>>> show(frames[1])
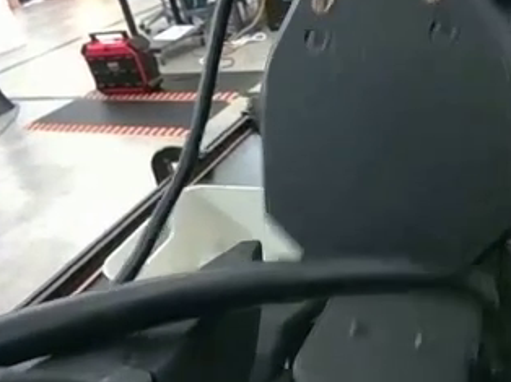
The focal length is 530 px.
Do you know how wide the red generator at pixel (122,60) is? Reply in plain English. The red generator at pixel (122,60) has a width of 0.50 m.
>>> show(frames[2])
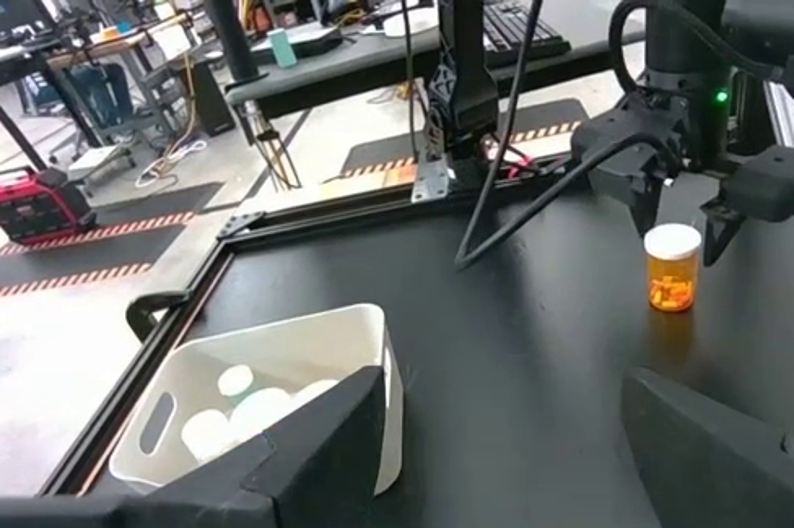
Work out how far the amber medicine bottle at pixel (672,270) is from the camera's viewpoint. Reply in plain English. The distance from the camera to the amber medicine bottle at pixel (672,270) is 0.45 m.
